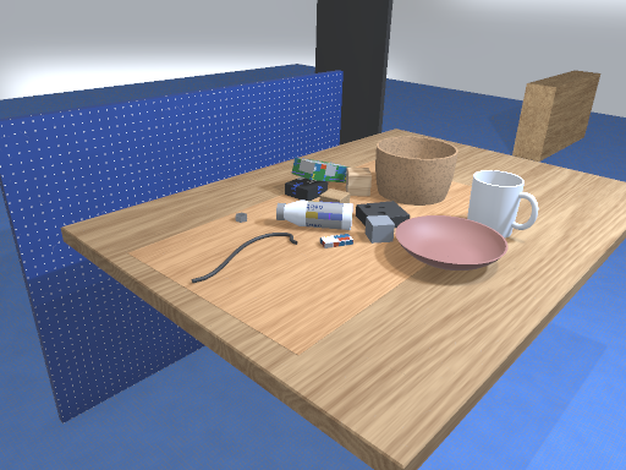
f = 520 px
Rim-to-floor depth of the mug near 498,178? Around 9.1 cm
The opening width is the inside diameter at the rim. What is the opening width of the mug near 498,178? Around 7.6 cm
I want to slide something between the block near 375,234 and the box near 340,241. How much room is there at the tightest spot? Around 3.1 cm
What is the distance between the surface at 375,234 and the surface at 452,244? Around 12.7 cm
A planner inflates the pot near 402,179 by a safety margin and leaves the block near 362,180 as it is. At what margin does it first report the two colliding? Around 1.2 cm
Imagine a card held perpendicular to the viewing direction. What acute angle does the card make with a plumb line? Around 26 degrees
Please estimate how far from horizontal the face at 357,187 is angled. Around 90 degrees
